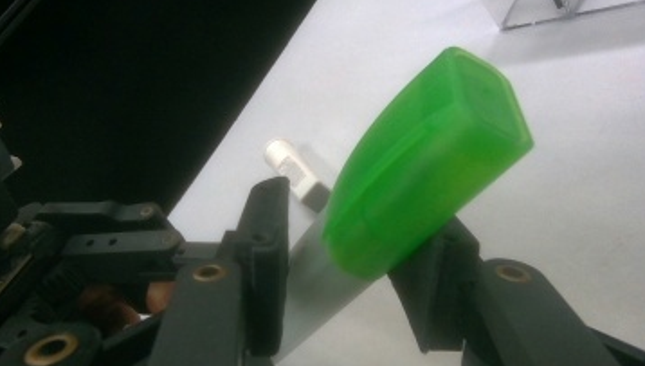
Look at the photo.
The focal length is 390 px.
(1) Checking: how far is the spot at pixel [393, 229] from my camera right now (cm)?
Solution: 7.1 cm or so.
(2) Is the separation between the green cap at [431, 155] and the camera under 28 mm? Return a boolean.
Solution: false
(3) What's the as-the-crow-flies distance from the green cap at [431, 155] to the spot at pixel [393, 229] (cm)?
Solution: I'd say 1.7 cm.
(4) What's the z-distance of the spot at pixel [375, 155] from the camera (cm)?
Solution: It's 6.8 cm away.
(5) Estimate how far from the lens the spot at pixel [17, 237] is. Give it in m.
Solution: 0.144 m.
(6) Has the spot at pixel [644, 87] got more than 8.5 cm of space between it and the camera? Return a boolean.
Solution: true
